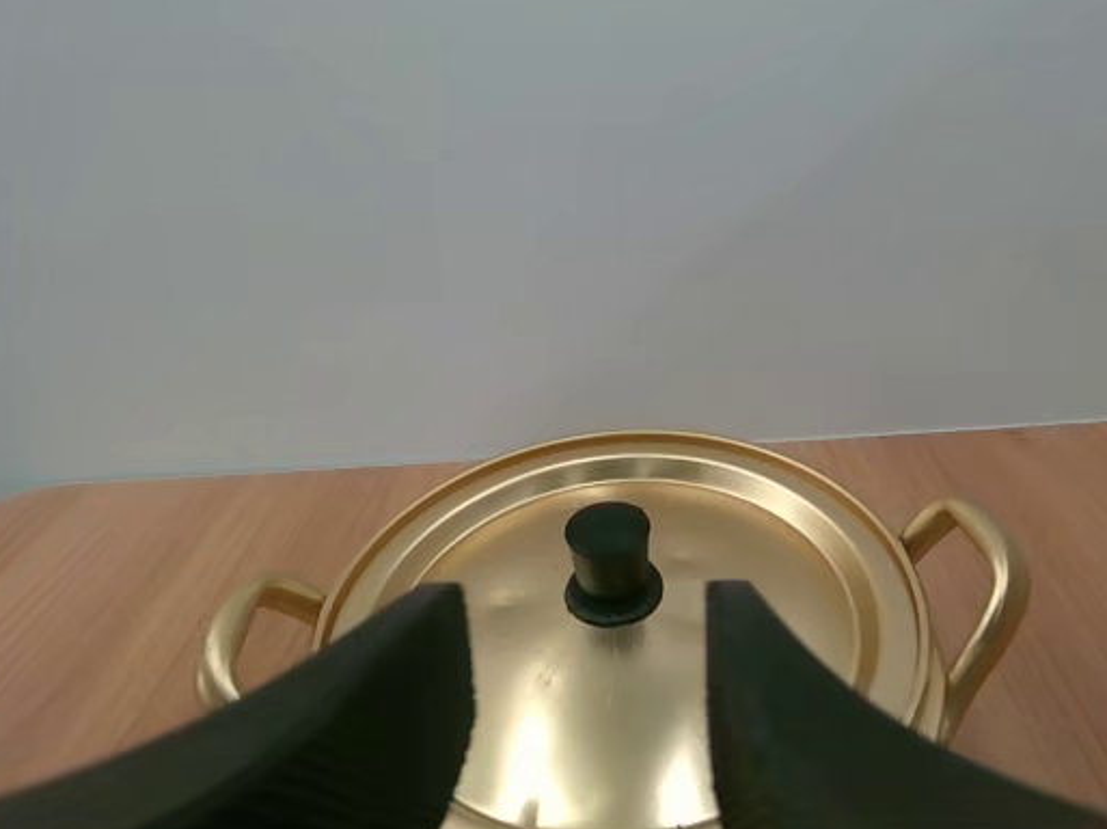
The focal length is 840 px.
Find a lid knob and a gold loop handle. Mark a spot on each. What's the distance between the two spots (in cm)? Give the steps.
Lid knob: at (616, 588), depth ≈ 21.5 cm
Gold loop handle: at (948, 514), depth ≈ 24.0 cm
Offset across the image ≈ 9.5 cm
Depth offset = 24.0 − 21.5 = 2.5 cm
Distance = √(offset across the image² + depth offset²) = √(9.5² + 2.5²) = 9.8 cm
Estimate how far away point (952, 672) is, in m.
0.22
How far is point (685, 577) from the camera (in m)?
0.23
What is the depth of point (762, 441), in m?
0.45
